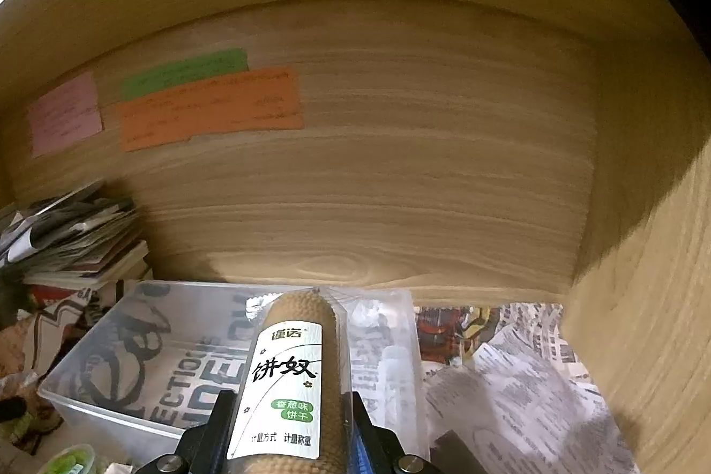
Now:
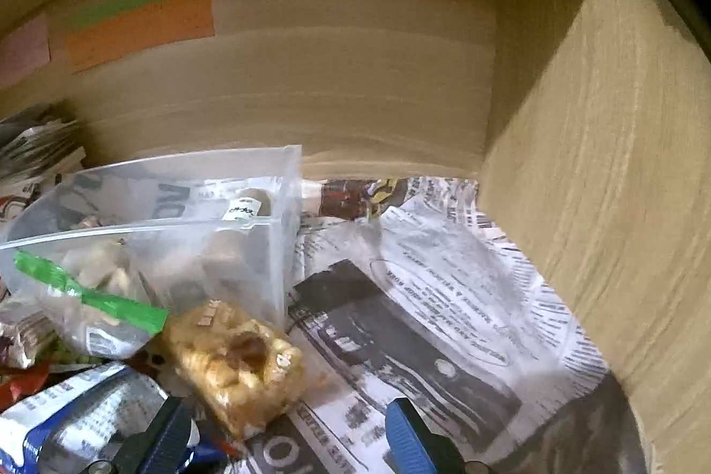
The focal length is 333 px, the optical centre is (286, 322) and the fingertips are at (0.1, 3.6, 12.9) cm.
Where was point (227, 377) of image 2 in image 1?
out of view
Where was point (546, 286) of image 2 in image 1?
[621, 439]
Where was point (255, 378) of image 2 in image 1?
out of view
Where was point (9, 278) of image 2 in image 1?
[74, 419]
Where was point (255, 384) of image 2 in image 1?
out of view
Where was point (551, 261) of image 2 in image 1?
[630, 416]
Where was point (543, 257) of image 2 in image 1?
[623, 409]
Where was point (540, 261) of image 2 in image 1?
[620, 413]
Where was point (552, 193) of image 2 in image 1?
[644, 350]
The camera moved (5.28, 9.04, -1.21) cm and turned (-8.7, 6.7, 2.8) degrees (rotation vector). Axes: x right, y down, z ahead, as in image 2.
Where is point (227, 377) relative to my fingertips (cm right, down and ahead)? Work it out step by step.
Same point in image 1: out of view, so can't triangulate
Depth by eye ≈ 13.6 cm
Right of the camera = (x − centre x) × depth / focal length = (227 − 286) × 13.6 / 333 = -2.4 cm
Down from the camera = (y − centre y) × depth / focal length = (377 − 322) × 13.6 / 333 = 2.2 cm
Offset = (right, down, depth) − fingertips = (-2.4, 2.2, 13.6) − (0.1, 3.6, 12.9) = (-2.5, -1.4, 0.7) cm
Would closing now pinch that exact spot? maybe
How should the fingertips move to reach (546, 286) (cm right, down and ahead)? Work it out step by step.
Same point in image 1: (621, 439)
Lens distortion: too large to triangulate
Depth by eye ≈ 21.5 cm
Right of the camera ≈ 21.7 cm
Down from the camera ≈ -3.1 cm
Offset = (right, down, depth) − fingertips = (21.7, -3.1, 21.5) − (0.1, 3.6, 12.9) = (21.6, -6.7, 8.6) cm
Would closing now pinch that exact spot? no
